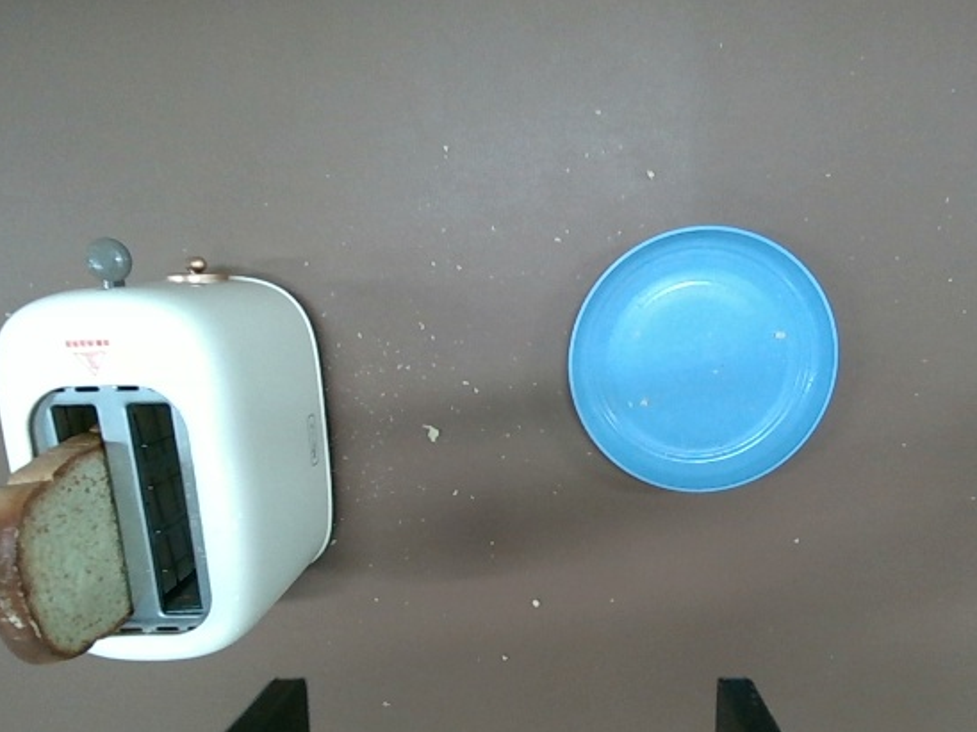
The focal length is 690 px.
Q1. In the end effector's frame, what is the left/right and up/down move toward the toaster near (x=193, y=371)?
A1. Move 18.8 centimetres left and 7.6 centimetres up.

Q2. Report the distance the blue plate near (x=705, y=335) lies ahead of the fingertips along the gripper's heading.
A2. The blue plate near (x=705, y=335): 36.9 centimetres.

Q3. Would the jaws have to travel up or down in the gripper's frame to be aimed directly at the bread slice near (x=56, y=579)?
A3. It's down in the gripper's frame.

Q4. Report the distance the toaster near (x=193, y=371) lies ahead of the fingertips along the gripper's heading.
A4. The toaster near (x=193, y=371): 21.5 centimetres.

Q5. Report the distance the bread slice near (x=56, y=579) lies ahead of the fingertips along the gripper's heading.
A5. The bread slice near (x=56, y=579): 18.0 centimetres.

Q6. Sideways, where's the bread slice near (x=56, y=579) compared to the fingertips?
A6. About 24.4 centimetres left.

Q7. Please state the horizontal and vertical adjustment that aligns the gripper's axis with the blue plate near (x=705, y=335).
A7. Jog 12.0 centimetres right and 10.2 centimetres up.

